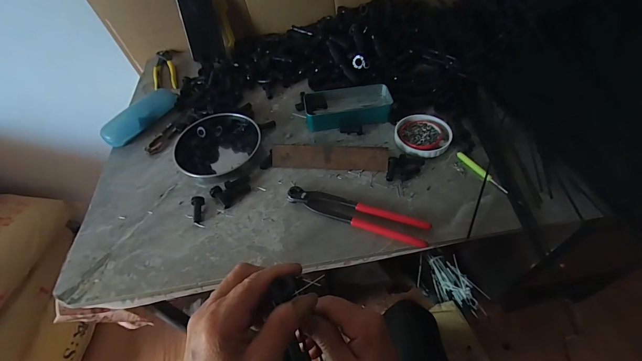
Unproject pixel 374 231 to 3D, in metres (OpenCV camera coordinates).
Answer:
(0.072, 0.068, 0.412)

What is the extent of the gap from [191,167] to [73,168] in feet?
3.434

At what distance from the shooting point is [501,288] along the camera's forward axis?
3.499 feet

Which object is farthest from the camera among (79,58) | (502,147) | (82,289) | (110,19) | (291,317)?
(79,58)

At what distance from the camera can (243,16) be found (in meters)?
0.747

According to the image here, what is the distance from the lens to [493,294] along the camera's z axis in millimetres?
1076

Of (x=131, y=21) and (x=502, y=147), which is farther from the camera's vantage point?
(x=131, y=21)

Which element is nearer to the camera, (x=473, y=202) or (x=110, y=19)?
(x=473, y=202)

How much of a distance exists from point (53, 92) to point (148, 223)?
1.258 m

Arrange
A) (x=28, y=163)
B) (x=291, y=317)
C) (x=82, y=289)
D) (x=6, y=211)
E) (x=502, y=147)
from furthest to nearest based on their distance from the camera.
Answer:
(x=28, y=163) > (x=6, y=211) > (x=502, y=147) > (x=82, y=289) > (x=291, y=317)

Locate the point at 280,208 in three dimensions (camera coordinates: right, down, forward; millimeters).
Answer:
(-58, 40, 448)

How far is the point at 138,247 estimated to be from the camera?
1.390 feet

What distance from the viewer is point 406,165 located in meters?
0.473

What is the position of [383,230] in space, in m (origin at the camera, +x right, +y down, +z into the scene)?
(0.084, 0.067, 0.411)

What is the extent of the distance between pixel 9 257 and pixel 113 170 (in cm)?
68.4

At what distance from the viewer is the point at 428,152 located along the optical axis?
0.484 meters

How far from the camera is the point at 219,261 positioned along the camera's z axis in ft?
1.318

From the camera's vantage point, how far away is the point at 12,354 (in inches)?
33.85

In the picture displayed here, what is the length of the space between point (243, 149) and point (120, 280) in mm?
257

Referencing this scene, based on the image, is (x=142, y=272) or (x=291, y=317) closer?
(x=291, y=317)

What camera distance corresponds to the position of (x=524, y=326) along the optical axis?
3.335 ft

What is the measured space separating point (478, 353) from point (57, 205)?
4.865 ft

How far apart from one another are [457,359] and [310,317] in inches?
37.87
